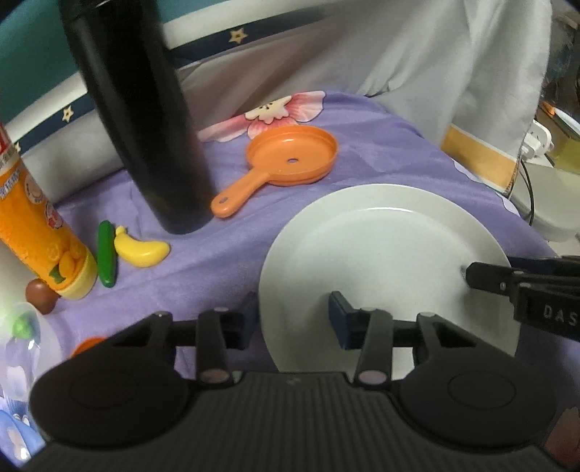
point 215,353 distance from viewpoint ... 72 mm
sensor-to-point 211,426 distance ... 42 mm
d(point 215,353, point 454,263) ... 180 mm
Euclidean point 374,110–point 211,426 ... 379 mm
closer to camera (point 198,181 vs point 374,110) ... point 198,181
